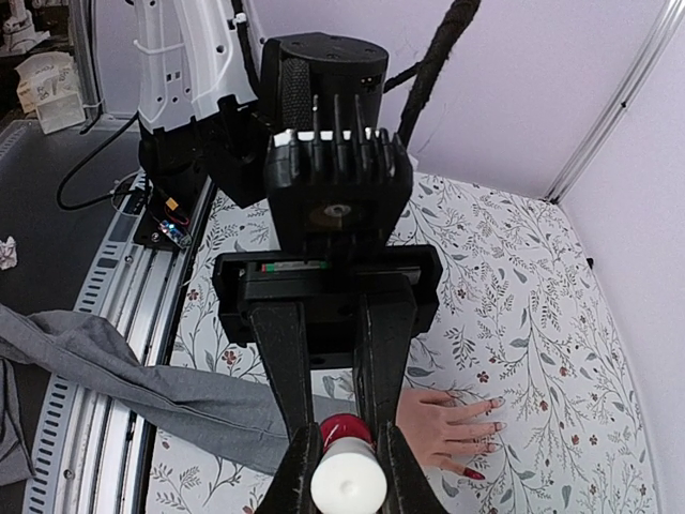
[INFO] end effector tip to the white cap distance: 0.032 metres
